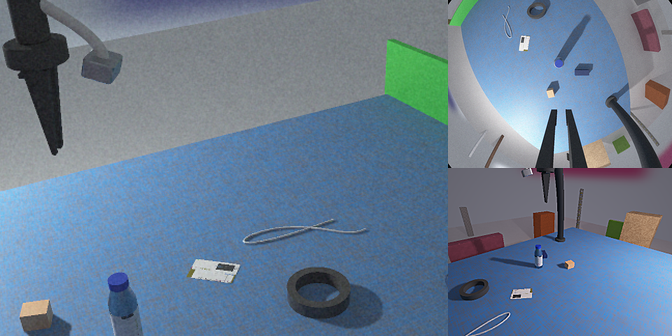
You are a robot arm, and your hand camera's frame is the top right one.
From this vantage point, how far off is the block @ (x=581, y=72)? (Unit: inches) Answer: That's 16.9 inches.
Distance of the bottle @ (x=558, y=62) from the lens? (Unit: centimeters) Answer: Roughly 30.6 centimeters from the viewpoint.
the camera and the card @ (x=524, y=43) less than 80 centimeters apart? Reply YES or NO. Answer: YES
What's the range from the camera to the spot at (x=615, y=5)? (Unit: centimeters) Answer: Looks like 84.8 centimeters.
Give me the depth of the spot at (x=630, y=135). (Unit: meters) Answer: It's about 0.204 meters away.
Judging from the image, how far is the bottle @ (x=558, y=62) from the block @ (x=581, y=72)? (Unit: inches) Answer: About 6.7 inches, straight-line.
